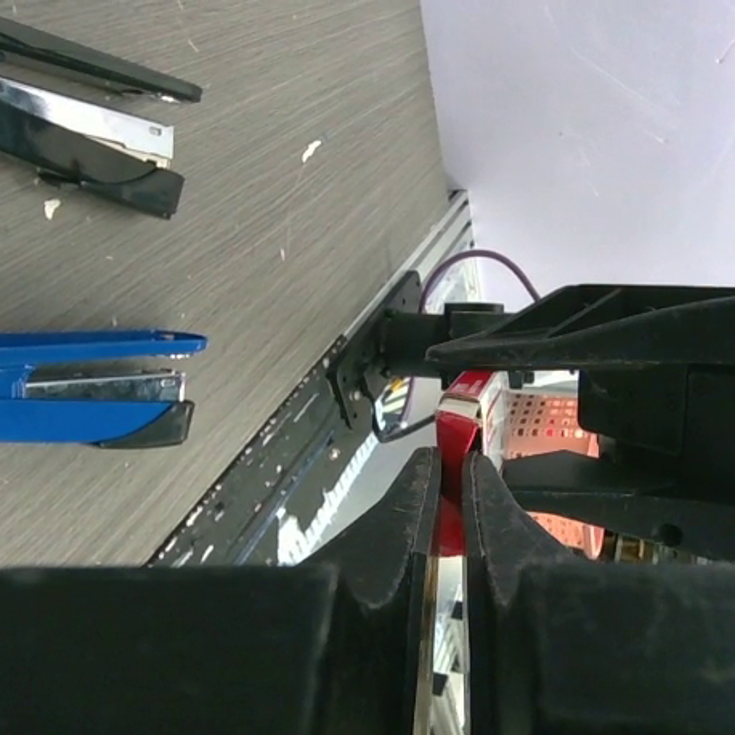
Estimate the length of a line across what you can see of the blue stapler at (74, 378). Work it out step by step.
Real size ≈ 4.9 cm
Opposite edges: (74, 332), (74, 442)
Size in the image = 442 - 332 = 110 px
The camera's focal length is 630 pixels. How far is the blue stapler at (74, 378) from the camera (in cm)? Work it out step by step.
Distance from the camera = focal length · real size / size in the image = 630 · 4.9 / 110 = 28.1 cm
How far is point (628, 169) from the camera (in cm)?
76.3
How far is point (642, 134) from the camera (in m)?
0.732
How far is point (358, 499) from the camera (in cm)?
60.5
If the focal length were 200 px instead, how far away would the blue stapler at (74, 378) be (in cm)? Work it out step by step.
Distance from the camera = focal length · real size / size in the image = 200 · 4.9 / 110 = 8.9 cm
